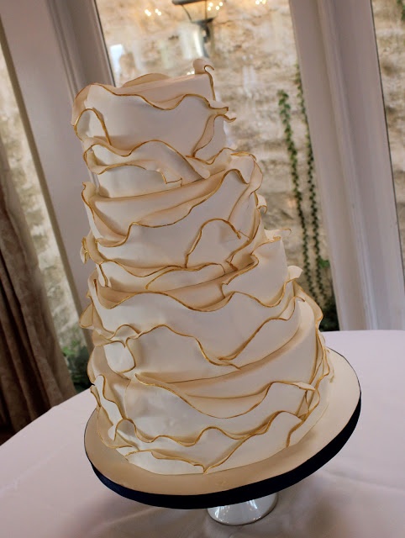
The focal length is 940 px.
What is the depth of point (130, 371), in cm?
115.0
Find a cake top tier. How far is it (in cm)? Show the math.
Position in the image: (153, 114)
Endpoints: (72, 116), (227, 111)
Apparent span = √((227 − 72)² + (116 − 111)²) = 155 px
Actual span ≈ 18.5 cm
Distance from the camera = focal length × actual span / apparent span = 940 × 18.5 / 155 = 112.2 cm
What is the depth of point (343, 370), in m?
1.266
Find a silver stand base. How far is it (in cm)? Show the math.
Position in the image: (244, 510)
Endpoints: (212, 517), (276, 503)
Apparent span = √((276 − 212)² + (517 − 503)²) = 66 px
Actual span ≈ 8.2 cm
Distance from the camera = focal length × actual span / apparent span = 940 × 8.2 / 66 = 116.8 cm
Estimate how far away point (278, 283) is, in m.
1.166
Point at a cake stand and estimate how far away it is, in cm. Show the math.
Position in the image: (244, 479)
Endpoints: (120, 494), (352, 431)
Apparent span = √((352 − 120)² + (494 − 431)²) = 240 px
Actual span ≈ 28.5 cm
Distance from the camera = focal length × actual span / apparent span = 940 × 28.5 / 240 = 111.6 cm
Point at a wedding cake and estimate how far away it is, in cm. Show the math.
Position in the image: (190, 285)
Endpoints: (143, 76), (230, 466)
Apparent span = √((230 − 143)² + (466 − 76)²) = 400 px
Actual span ≈ 47.7 cm
Distance from the camera = focal length × actual span / apparent span = 940 × 47.7 / 400 = 112.1 cm
